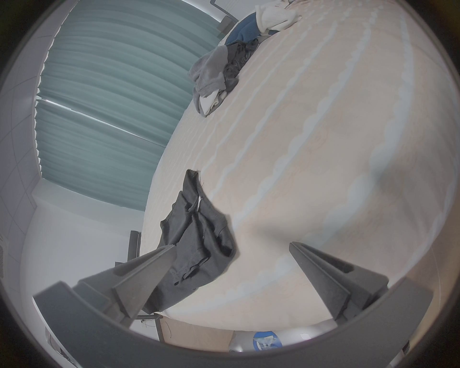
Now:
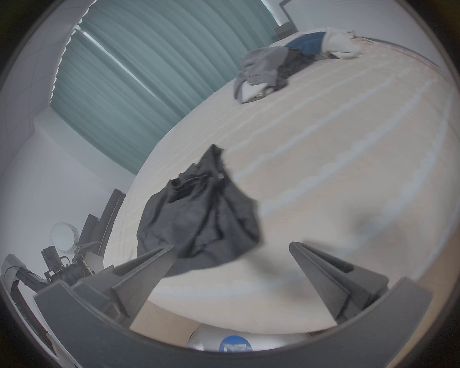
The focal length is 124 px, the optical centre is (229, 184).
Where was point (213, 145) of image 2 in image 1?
[188, 170]
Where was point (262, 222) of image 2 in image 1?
[234, 234]
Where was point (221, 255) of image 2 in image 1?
[212, 271]
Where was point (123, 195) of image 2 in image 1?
[140, 234]
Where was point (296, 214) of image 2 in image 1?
[259, 220]
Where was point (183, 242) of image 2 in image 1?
[184, 266]
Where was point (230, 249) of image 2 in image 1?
[216, 264]
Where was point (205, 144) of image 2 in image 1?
[186, 168]
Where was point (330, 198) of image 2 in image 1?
[286, 195]
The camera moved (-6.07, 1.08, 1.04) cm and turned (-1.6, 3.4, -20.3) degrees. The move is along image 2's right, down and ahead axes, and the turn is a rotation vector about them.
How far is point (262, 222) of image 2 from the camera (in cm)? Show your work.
In image 1: (234, 234)
Lens distortion: small
Corrected for the turn = (234, 234) rotated by (1.6, -3.4, 20.3) degrees = (210, 228)
Shift in x = 210 − 262 = -52 px
Pixels from centre = 210 − 229 = -19 px
Depth = (focal length × move right − pixels from centre × move ahead) ÷ shift = (124 × (-6.07) − (-19) × 1.04) ÷ (-52) = (-752.68 − (-19.76)) ÷ (-52) = -732.92 ÷ (-52) = 14.1 cm
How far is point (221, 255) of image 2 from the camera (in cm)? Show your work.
In image 1: (212, 271)
Lens distortion: too large to triangulate
Depth by eye ≈ 13.4 cm
